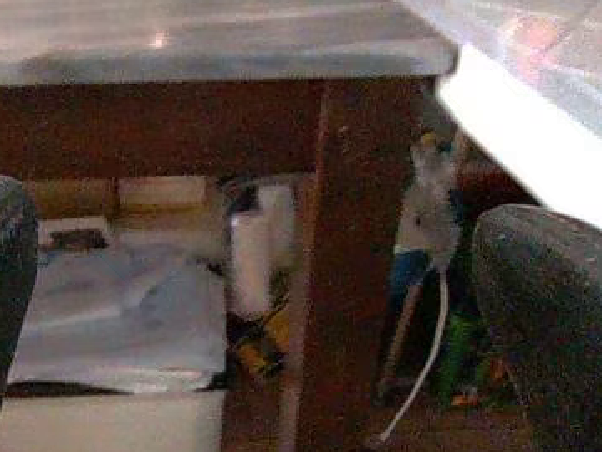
[request] How far does the surface at (126, 116) sit from the surface at (477, 46) (cm)? Roughly is fine.
[reply] 22
[request] The surface at (79, 250) is how far from the camera (cm)? Roughly is fine.
[reply] 93
[request] Tell me whether the surface at (263, 307) is closer to the camera than the surface at (126, 116).
[reply] Nope
[request] Find the distance between the surface at (597, 181) and the camera. (Unit: cm) Roughly is fine.
[reply] 29
[request] Report the depth value at the surface at (477, 46). (Unit: cm) Roughly is fine.
[reply] 41
